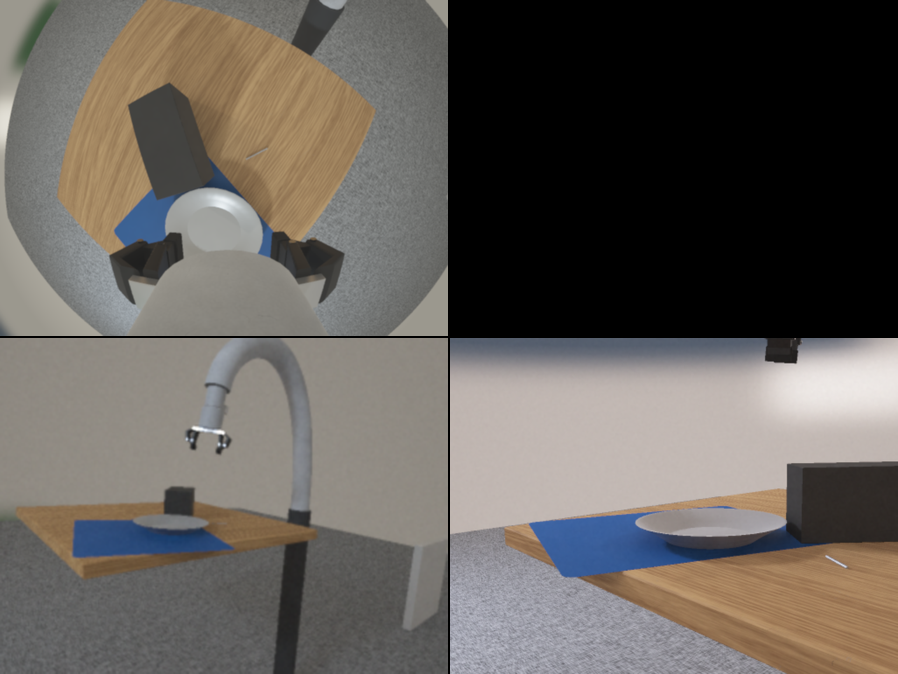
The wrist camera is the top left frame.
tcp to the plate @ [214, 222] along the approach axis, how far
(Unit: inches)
8.6 inches.
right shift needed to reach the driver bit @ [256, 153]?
Yes.
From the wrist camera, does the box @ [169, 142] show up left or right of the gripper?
Left.
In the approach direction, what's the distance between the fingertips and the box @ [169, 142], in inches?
4.7 inches.
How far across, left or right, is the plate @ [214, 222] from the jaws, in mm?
24 millimeters to the left.
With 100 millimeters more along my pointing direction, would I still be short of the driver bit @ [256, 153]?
Yes.
